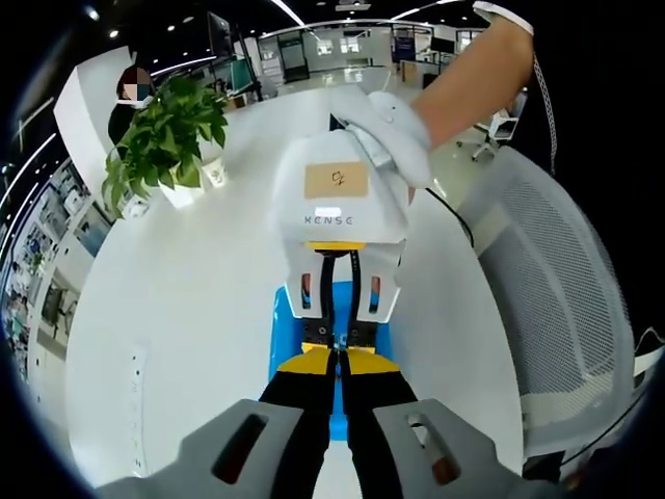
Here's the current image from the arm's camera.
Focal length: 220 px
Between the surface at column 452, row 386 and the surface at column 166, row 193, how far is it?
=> 71.7 centimeters
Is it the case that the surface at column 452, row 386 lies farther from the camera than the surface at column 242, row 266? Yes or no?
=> no
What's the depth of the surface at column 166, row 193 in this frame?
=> 44.8 centimeters
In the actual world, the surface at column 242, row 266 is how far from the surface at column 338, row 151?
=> 30.5 centimeters
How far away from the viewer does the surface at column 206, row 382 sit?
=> 22.3 centimeters
